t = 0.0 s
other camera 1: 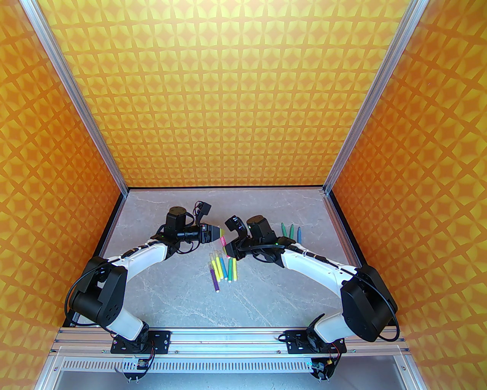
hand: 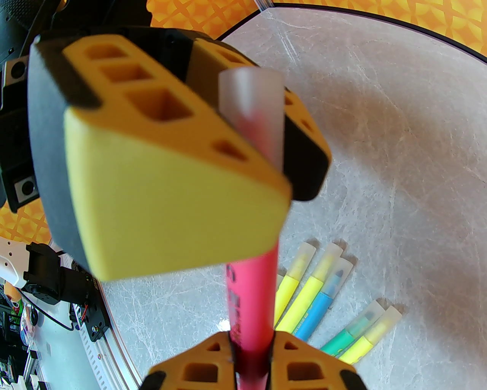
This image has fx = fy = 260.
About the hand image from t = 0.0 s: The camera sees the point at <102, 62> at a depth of 3.8 cm.
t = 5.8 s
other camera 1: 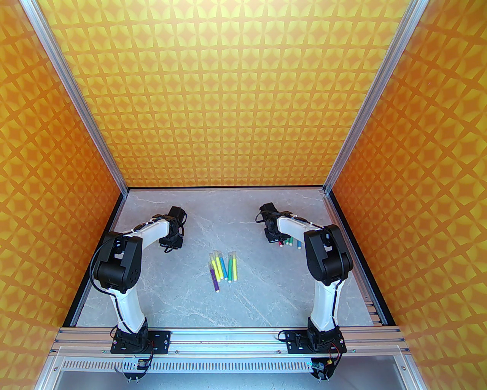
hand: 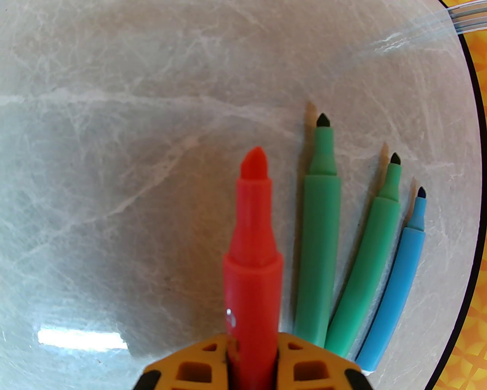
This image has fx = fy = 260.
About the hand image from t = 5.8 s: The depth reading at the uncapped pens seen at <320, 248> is 9.7 cm.
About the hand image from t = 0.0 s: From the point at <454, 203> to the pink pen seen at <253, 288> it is 23.5 cm.
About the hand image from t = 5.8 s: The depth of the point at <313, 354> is 7.0 cm.
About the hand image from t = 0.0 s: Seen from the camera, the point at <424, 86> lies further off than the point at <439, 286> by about 7.3 cm.
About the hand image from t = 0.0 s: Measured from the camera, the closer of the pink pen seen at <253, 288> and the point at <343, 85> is the pink pen seen at <253, 288>.
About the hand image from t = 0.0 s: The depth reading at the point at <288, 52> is 38.4 cm.
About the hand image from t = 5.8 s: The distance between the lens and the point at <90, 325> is 8.0 cm.
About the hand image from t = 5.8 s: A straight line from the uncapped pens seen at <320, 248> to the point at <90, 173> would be 9.0 cm long.
